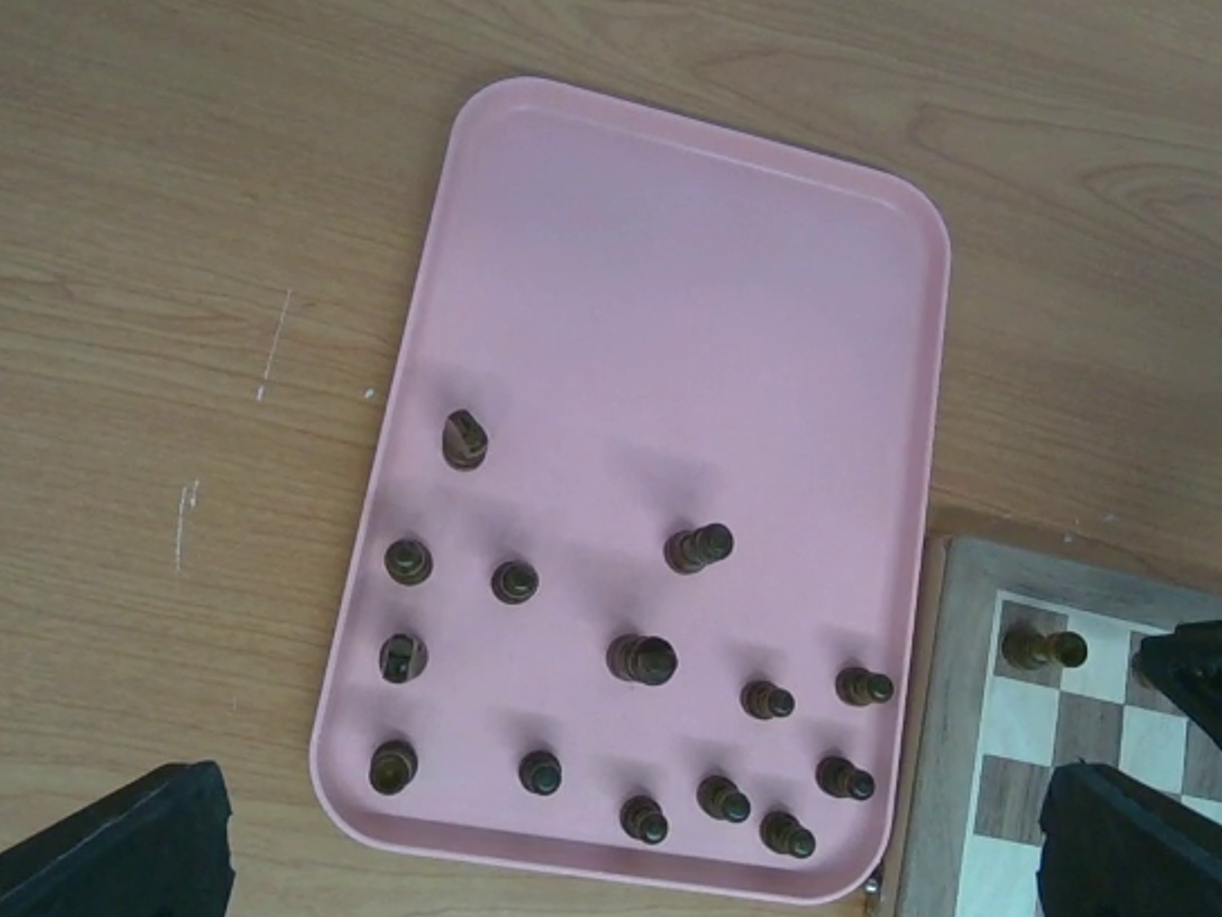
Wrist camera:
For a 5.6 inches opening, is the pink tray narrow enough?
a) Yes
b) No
b

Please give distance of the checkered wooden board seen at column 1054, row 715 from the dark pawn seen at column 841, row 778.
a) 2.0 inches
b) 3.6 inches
b

